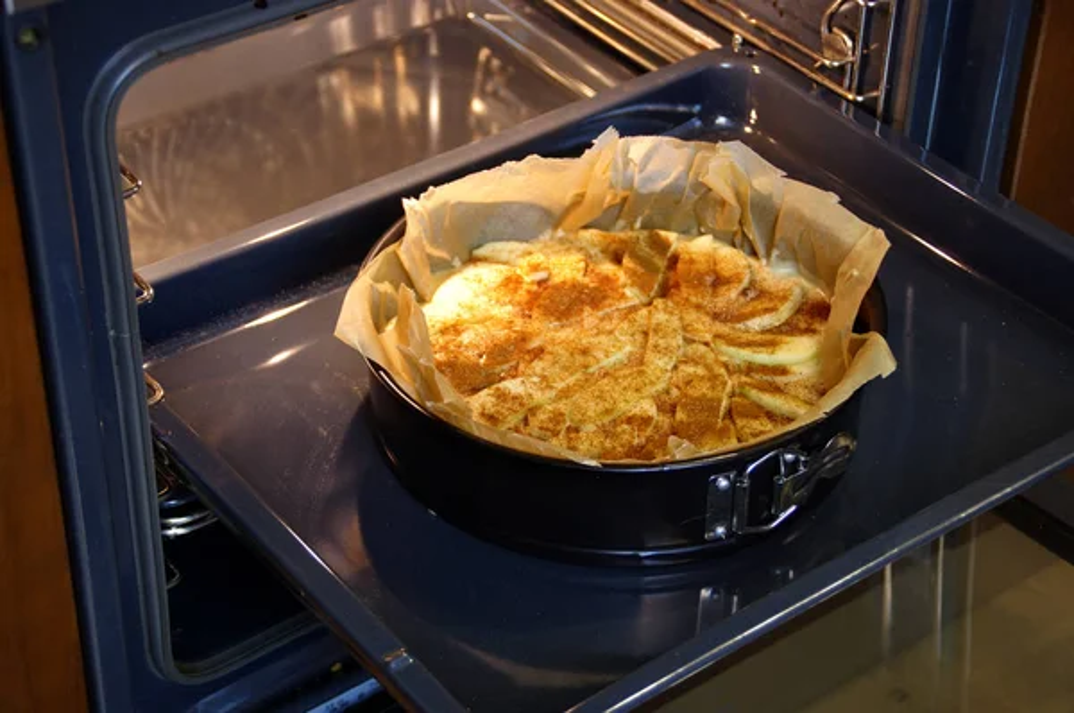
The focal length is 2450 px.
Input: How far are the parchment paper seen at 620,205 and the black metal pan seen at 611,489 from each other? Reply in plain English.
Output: Around 26 cm.
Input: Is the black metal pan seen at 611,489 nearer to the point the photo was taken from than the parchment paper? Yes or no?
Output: yes
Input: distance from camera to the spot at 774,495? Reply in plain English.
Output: Approximately 122 cm.
